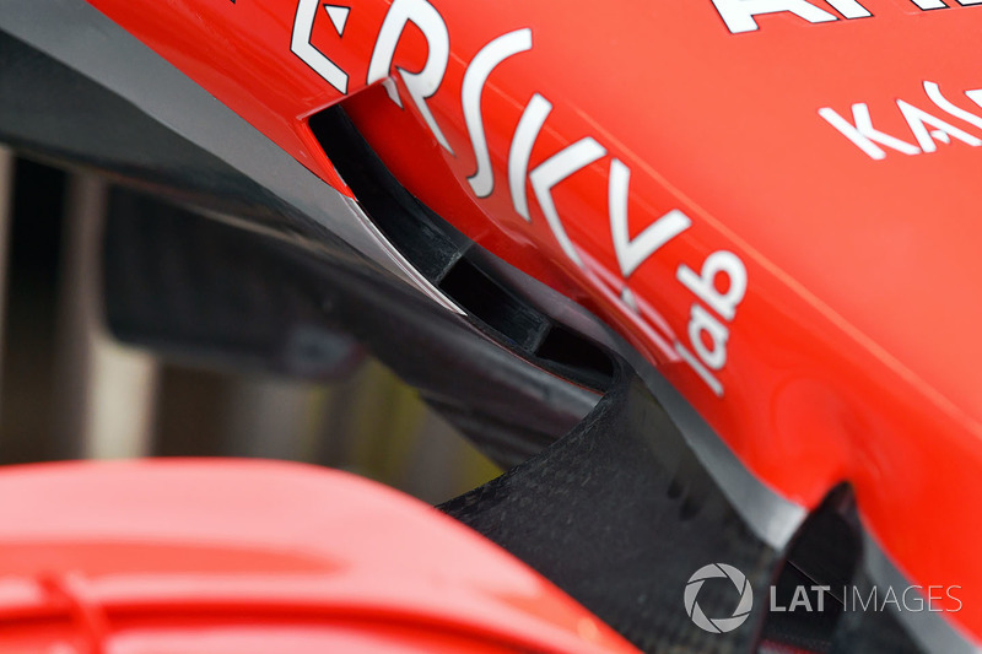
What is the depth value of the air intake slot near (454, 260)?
approximately 70.3 cm

